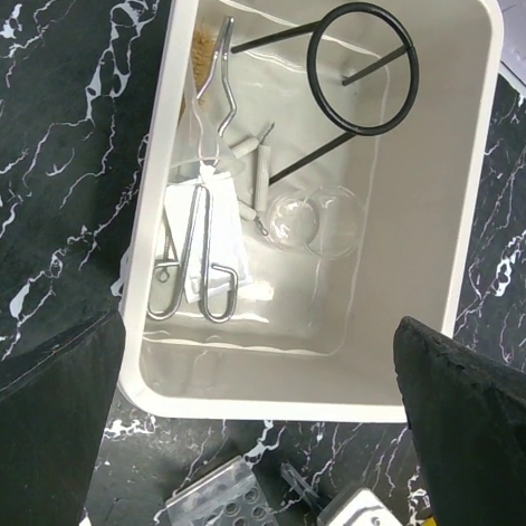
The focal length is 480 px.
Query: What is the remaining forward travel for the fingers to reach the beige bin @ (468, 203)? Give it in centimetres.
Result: 15.0
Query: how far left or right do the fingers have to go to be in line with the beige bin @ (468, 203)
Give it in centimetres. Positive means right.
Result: 13.8
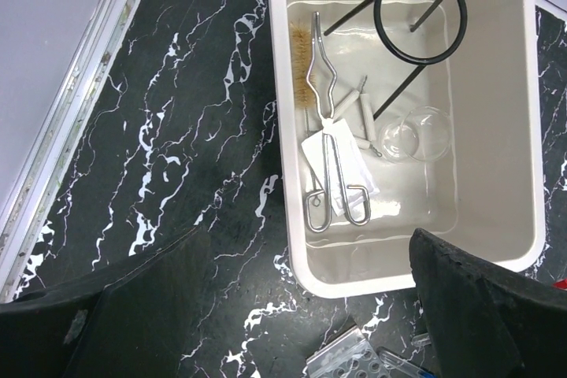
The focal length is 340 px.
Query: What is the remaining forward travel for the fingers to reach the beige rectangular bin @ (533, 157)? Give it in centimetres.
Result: 11.8
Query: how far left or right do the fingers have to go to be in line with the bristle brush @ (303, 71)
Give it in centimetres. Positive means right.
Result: -0.7
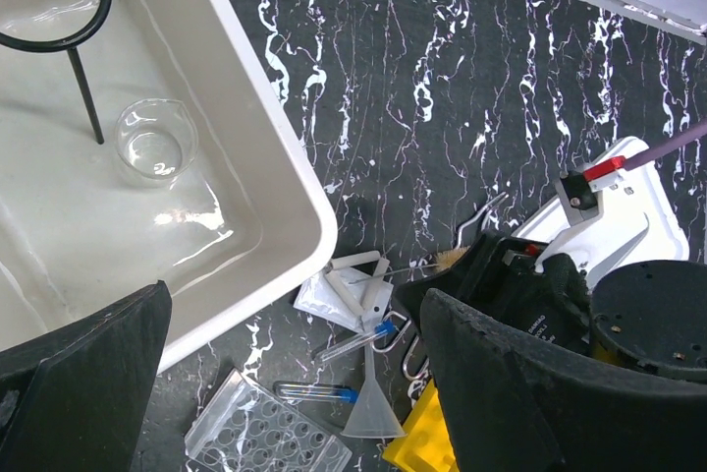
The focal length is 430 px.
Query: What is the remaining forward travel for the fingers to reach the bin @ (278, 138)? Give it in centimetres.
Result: 12.9
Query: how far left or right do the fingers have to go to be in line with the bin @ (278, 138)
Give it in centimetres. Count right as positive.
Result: -1.0
